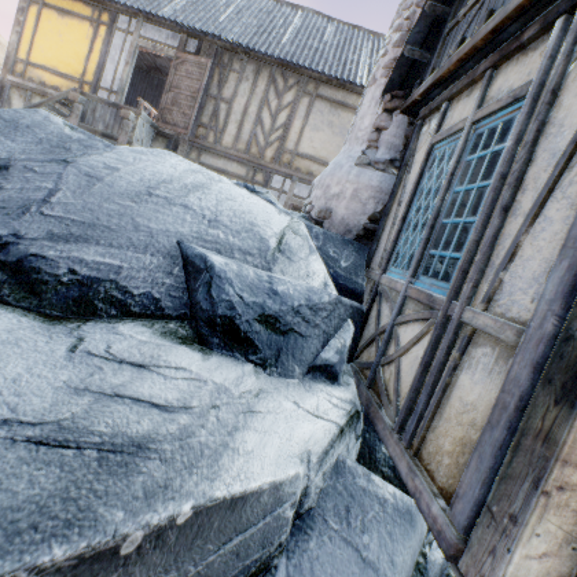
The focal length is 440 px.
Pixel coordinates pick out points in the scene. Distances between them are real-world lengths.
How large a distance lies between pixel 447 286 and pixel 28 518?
106 inches

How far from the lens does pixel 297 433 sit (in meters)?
2.77

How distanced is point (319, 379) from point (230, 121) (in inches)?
440

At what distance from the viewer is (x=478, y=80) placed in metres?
3.84

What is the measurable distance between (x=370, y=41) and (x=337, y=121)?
4041mm

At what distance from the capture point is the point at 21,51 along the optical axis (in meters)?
12.4

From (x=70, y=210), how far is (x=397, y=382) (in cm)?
283

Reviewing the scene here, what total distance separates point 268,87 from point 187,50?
2653 millimetres

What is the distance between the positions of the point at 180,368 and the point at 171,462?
0.82 metres

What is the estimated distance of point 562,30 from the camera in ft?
8.92

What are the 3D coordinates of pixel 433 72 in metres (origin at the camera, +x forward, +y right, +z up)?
(4.75, 1.49, 2.27)

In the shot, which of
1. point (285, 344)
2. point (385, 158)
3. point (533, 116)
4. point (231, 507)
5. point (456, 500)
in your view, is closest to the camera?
point (231, 507)

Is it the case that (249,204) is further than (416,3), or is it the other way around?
(416,3)

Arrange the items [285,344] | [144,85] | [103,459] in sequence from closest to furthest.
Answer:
[103,459]
[285,344]
[144,85]

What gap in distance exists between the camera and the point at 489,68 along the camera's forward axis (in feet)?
11.8

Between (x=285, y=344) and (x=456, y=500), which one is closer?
(x=456, y=500)

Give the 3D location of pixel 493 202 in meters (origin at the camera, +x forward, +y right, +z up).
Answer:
(2.83, 1.24, 0.53)

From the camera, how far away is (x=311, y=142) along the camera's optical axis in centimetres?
1322

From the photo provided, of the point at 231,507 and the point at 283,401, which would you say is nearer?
the point at 231,507

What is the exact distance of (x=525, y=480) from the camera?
184 centimetres

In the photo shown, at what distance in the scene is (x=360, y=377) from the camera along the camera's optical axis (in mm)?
4126

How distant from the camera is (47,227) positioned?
314 cm

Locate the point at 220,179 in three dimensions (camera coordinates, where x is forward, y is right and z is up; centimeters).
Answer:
(446, -72, 113)
